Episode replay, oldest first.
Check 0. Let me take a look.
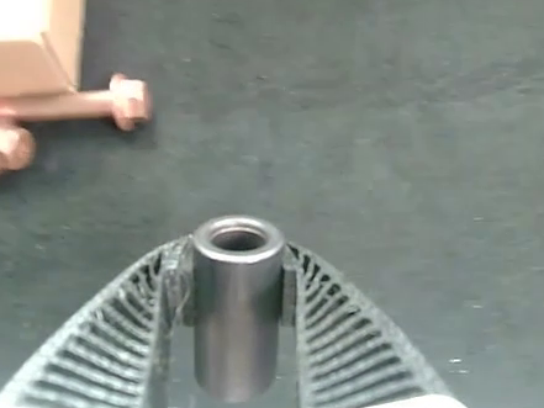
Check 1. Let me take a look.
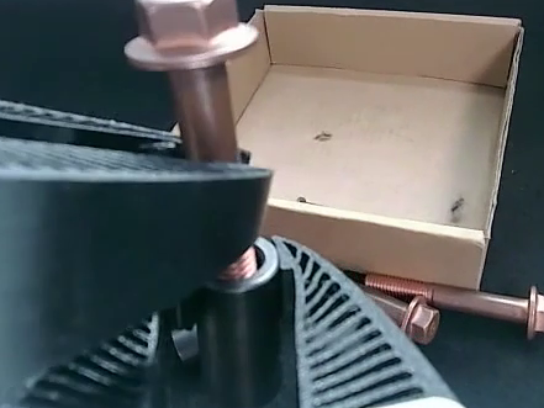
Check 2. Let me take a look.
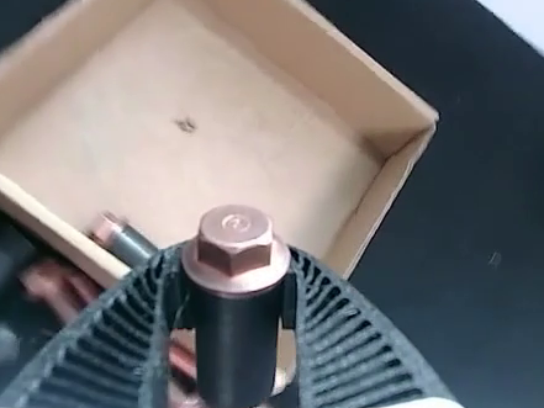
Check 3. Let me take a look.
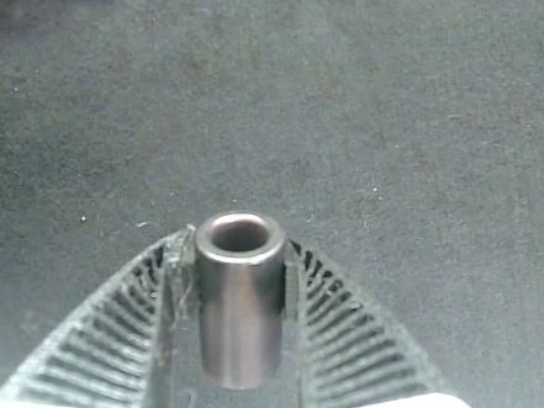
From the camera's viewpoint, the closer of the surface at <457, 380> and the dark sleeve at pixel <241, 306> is the dark sleeve at pixel <241, 306>.
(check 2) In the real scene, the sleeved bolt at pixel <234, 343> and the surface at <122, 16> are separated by 214 mm, point to point.
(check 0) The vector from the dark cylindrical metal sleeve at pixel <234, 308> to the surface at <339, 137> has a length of 117 mm.
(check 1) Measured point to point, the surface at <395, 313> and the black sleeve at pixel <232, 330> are 140 mm apart.
